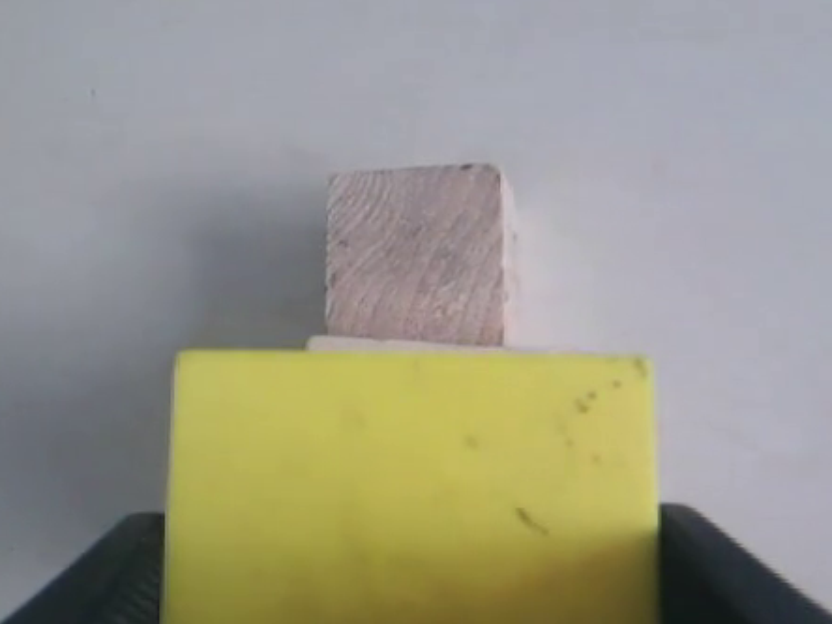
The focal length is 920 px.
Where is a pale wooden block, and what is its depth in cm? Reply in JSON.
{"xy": [422, 240], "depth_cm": 25.3}
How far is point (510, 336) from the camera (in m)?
0.264
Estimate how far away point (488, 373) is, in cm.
11.5
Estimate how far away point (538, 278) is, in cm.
29.4
